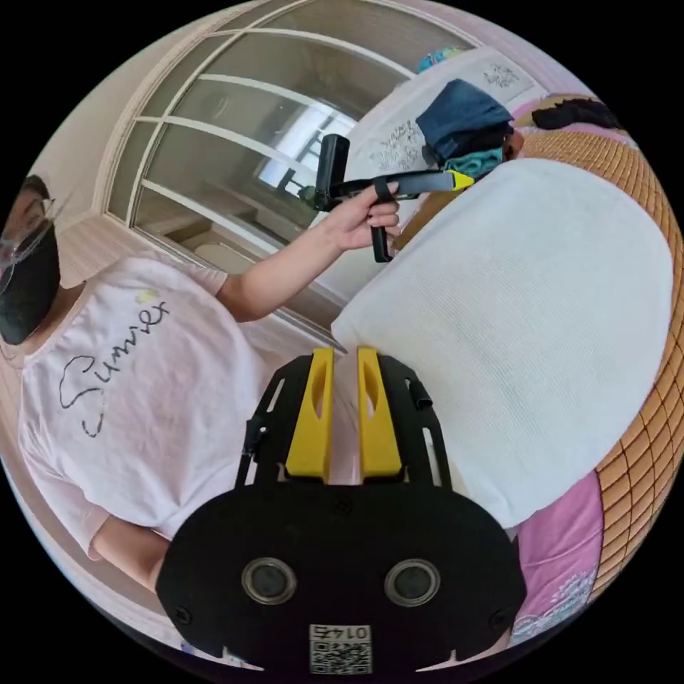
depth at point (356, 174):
75.1 centimetres
